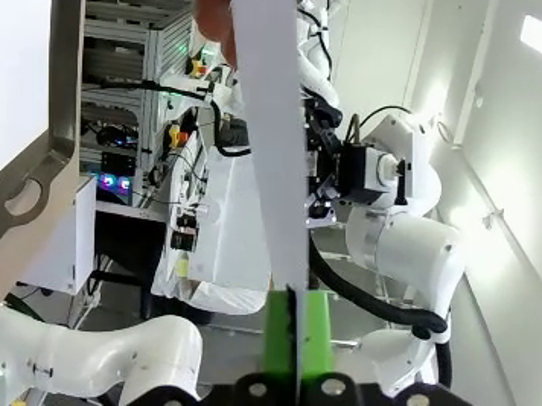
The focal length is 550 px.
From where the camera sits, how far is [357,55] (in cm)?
541.2

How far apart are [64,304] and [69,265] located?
0.99 m

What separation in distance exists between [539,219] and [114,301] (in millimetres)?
2510

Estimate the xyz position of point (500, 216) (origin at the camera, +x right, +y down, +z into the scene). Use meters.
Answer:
(1.435, 0.106, 3.249)

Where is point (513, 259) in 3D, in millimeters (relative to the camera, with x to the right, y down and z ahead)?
(1415, 352, 2997)

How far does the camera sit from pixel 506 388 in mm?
2818

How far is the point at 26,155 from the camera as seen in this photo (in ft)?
2.15

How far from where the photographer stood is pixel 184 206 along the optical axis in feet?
8.23

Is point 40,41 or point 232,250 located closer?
point 40,41

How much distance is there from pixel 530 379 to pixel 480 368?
1.841 ft

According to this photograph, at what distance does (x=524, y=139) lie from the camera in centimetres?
306.1

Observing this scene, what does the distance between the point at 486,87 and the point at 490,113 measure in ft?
0.77

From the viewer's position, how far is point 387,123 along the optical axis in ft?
2.19

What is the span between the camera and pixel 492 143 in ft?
11.65

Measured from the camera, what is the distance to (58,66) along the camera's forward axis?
0.68 metres

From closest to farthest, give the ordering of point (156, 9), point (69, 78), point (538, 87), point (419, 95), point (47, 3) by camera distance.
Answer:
point (47, 3)
point (69, 78)
point (156, 9)
point (538, 87)
point (419, 95)

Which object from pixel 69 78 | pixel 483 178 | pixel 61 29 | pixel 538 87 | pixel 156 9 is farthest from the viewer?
pixel 483 178

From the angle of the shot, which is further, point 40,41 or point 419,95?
point 419,95

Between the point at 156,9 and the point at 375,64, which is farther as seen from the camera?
the point at 375,64

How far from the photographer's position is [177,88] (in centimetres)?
218.6

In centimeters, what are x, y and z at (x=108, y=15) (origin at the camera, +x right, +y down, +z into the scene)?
(-70.0, -79.0, 218.6)

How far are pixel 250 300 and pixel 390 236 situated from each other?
5.985 feet

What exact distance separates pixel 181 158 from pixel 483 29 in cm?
264.4
